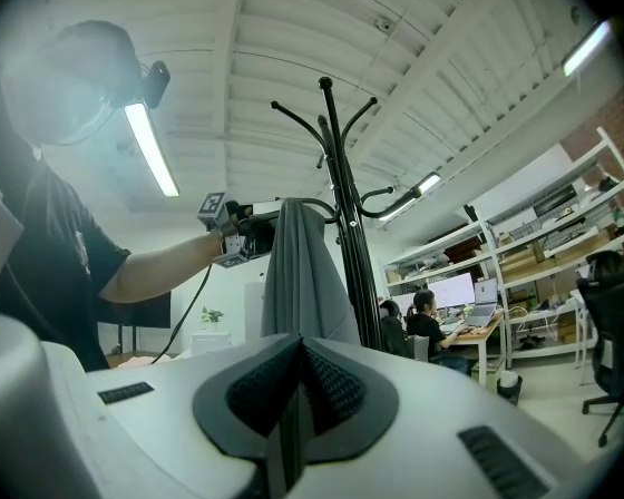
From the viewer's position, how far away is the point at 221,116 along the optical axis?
1.092m

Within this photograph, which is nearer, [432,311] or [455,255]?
[432,311]

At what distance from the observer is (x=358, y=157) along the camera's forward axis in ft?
5.852

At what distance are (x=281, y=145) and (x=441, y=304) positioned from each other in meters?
2.711

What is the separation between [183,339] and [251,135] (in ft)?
8.406

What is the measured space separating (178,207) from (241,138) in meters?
1.572

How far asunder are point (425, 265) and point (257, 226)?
3606 millimetres

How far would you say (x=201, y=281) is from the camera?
199.8 centimetres

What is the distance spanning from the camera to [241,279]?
7.266 feet

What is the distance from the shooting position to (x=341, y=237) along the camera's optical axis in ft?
1.033

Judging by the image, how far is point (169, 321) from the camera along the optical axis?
1.406 meters

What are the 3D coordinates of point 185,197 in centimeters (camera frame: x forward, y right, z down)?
(210.2, -189.2, -79.5)

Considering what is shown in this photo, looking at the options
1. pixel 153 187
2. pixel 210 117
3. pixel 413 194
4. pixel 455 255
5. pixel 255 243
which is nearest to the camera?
pixel 413 194

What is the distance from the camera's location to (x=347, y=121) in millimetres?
1495

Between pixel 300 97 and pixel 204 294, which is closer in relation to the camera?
pixel 300 97

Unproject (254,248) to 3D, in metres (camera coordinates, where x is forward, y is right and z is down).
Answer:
(0.321, -0.113, -0.001)

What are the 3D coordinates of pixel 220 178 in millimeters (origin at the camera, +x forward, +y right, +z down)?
(1761, -1083, -851)

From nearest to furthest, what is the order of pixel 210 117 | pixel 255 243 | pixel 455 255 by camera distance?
pixel 255 243
pixel 210 117
pixel 455 255

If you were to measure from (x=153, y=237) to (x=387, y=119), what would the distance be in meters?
3.281

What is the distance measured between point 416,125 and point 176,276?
238.9 centimetres

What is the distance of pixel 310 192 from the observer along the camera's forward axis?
2.532 m

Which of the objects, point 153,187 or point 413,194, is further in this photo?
point 153,187

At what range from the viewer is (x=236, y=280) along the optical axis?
2188mm
